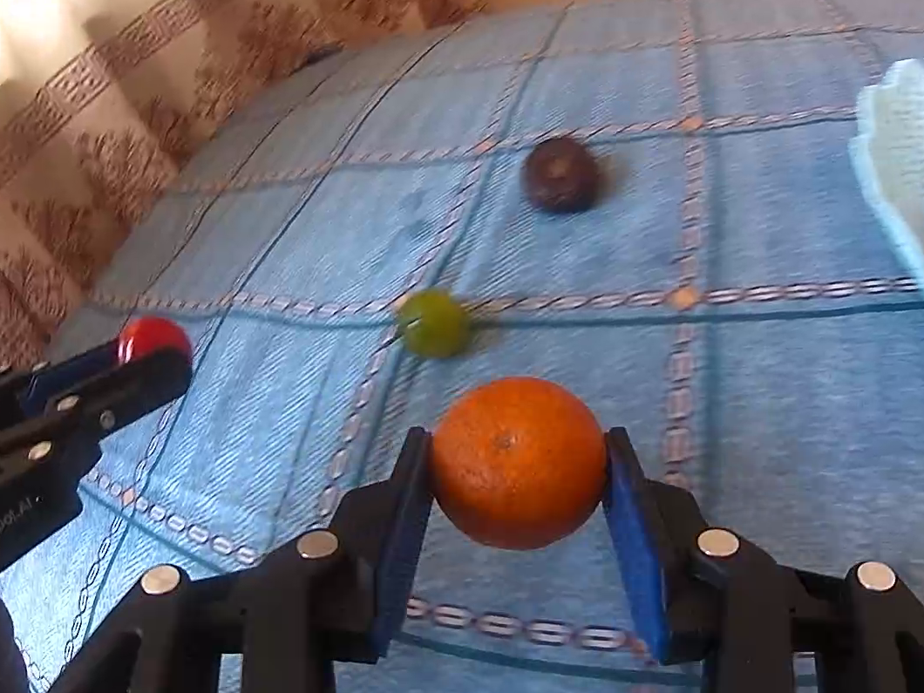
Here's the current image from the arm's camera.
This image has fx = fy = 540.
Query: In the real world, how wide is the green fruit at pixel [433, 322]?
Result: approximately 1.2 inches
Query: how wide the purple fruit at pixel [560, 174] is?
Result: approximately 1.5 inches
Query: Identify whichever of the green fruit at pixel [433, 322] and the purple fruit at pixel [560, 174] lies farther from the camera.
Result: the purple fruit
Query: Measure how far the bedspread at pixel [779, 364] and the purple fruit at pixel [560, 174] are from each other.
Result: approximately 5.3 inches
